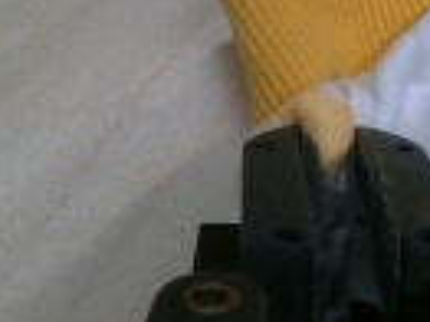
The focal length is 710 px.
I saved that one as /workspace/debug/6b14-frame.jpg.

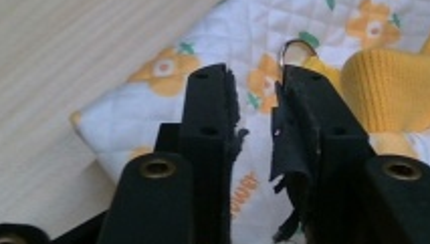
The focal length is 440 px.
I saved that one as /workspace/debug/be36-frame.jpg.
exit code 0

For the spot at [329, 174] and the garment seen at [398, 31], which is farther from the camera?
The garment seen at [398, 31]
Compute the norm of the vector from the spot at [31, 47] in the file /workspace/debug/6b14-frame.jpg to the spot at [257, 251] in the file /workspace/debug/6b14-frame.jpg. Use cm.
6.6 cm
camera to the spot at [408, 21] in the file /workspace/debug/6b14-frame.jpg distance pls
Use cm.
9.8 cm
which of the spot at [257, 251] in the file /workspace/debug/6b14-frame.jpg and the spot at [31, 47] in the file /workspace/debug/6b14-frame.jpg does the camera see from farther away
The spot at [31, 47] in the file /workspace/debug/6b14-frame.jpg
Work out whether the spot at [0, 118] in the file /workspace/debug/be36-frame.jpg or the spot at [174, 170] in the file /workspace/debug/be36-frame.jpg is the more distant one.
The spot at [0, 118] in the file /workspace/debug/be36-frame.jpg
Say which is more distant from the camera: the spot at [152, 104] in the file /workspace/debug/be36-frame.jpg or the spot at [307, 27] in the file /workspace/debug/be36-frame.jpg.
The spot at [307, 27] in the file /workspace/debug/be36-frame.jpg
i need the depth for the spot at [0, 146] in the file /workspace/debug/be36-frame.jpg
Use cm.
17.8 cm
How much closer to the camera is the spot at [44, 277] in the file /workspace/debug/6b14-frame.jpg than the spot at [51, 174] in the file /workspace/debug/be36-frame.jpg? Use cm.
6.6 cm
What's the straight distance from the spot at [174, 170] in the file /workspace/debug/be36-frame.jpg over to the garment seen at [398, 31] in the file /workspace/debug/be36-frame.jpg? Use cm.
17.6 cm
